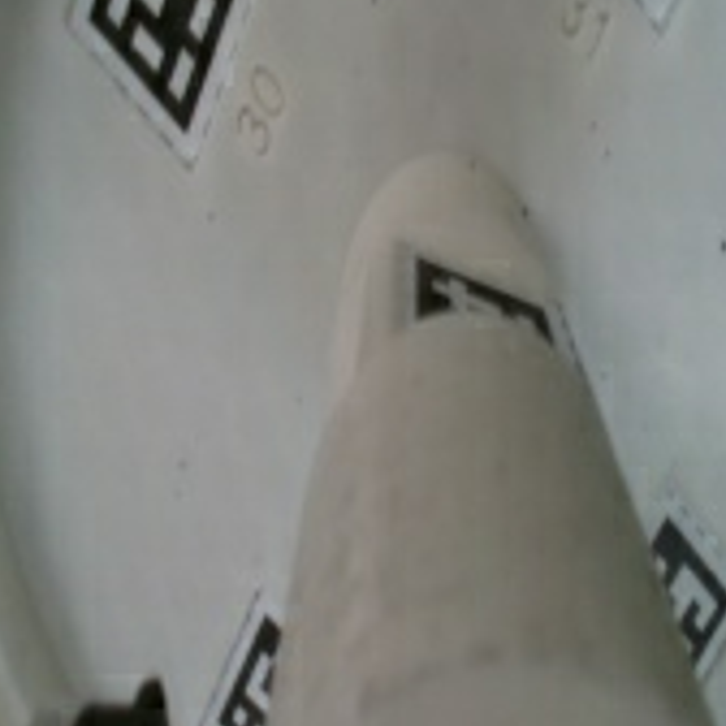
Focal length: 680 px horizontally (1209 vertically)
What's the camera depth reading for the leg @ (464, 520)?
The estimated depth of the leg @ (464, 520) from the camera is 5.3 centimetres.
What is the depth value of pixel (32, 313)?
The camera is separated from pixel (32, 313) by 13.7 centimetres.
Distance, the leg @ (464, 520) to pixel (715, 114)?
In the real scene, the leg @ (464, 520) and pixel (715, 114) are separated by 9.8 centimetres, point to point.
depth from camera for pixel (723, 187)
From the viewpoint of this photo, pixel (723, 187) is 12.7 centimetres away.
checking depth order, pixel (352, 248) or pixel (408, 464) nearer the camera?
Depth-wise, of pixel (352, 248) and pixel (408, 464), the nearer is pixel (408, 464).
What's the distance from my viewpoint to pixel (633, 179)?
As far as I can tell, pixel (633, 179) is 12.7 centimetres from the camera.
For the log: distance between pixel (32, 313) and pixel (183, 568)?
The distance from pixel (32, 313) to pixel (183, 568) is 4.0 centimetres.
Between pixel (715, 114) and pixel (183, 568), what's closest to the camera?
Depth-wise, of pixel (715, 114) and pixel (183, 568), the nearer is pixel (715, 114).
